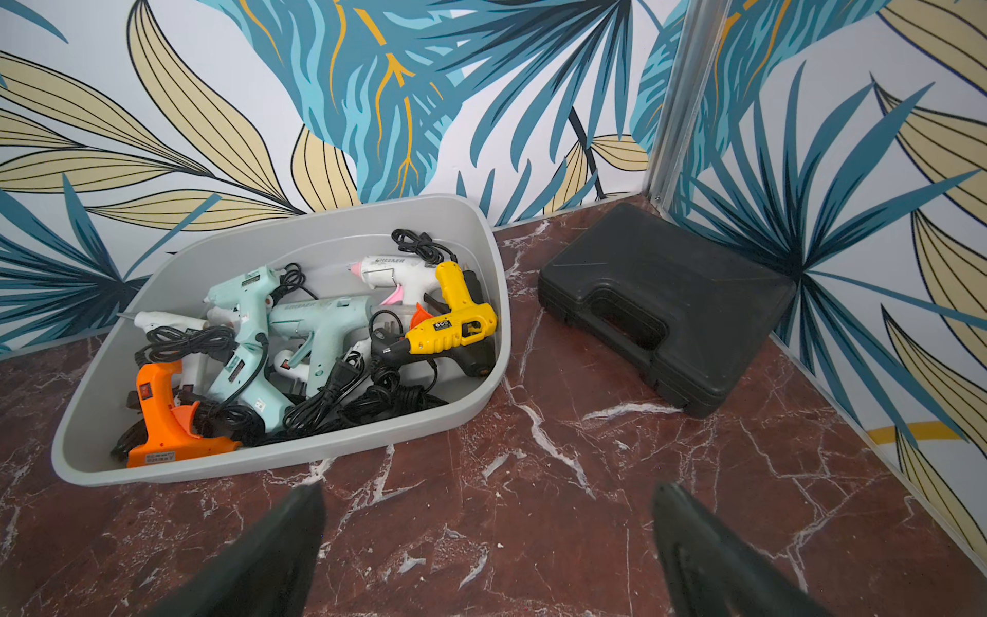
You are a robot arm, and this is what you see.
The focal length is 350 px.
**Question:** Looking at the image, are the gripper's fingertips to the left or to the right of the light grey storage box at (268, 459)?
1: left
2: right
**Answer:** 2

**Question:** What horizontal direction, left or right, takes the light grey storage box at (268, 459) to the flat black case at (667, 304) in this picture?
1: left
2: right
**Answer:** 2

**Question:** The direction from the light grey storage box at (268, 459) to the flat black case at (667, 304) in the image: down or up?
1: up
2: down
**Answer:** 1

